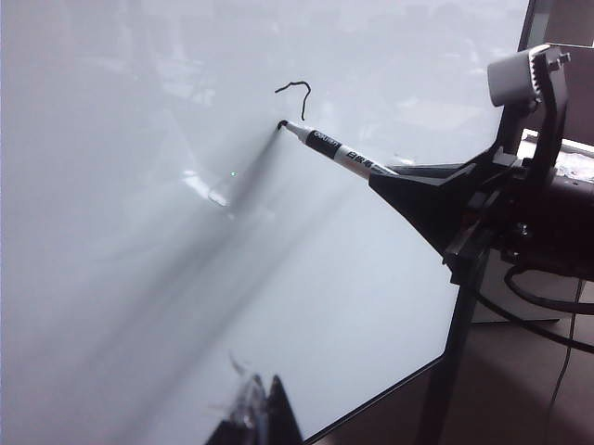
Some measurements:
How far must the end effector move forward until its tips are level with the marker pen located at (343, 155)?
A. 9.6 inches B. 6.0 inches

A. 9.6 inches

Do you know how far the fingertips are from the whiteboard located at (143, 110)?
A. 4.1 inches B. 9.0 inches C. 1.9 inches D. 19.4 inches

B. 9.0 inches

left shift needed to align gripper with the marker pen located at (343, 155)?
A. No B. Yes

A. No

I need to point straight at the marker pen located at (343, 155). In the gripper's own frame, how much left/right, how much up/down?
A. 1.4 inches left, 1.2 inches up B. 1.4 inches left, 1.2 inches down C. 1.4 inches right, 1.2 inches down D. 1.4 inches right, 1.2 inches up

C. 1.4 inches right, 1.2 inches down

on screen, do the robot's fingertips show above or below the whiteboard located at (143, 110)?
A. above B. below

B. below

